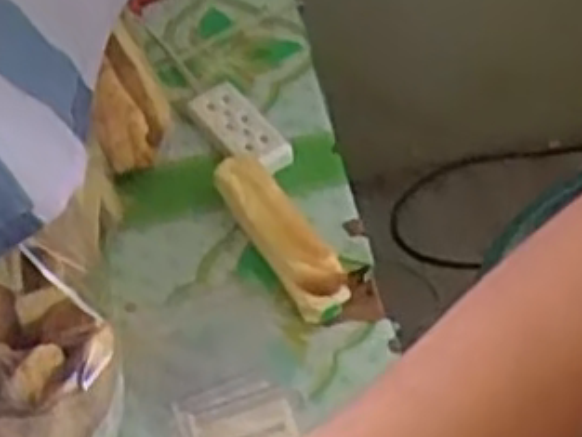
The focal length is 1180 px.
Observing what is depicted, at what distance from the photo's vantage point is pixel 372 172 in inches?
69.99

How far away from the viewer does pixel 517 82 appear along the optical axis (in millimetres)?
1666

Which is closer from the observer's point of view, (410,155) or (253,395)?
(253,395)

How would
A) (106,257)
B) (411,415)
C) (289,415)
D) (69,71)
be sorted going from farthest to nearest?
(106,257) → (289,415) → (69,71) → (411,415)

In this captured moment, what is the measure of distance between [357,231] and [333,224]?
20mm

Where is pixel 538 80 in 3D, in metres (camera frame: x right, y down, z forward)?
(0.345, -0.192, 1.670)

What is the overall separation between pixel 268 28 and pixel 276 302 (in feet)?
0.963

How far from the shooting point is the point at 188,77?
103.4cm

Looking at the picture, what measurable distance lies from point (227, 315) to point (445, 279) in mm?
730

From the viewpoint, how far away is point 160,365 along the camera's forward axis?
840mm

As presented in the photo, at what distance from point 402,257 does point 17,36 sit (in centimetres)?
92.3

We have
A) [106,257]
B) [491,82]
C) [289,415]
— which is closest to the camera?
[289,415]

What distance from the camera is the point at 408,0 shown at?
5.038 feet

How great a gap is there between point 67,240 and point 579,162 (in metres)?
1.079

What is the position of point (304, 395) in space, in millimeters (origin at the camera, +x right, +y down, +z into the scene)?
(9, 123, 818)

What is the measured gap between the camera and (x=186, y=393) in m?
0.829

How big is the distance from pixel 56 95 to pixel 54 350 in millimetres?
153

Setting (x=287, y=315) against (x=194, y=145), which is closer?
(x=287, y=315)

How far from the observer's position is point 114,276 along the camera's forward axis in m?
0.884

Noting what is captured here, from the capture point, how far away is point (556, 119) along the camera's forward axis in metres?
1.736

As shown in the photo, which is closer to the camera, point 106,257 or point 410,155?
point 106,257

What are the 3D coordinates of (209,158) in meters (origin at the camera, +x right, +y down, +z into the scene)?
(-0.066, -0.048, 0.952)

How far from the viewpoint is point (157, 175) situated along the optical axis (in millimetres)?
937
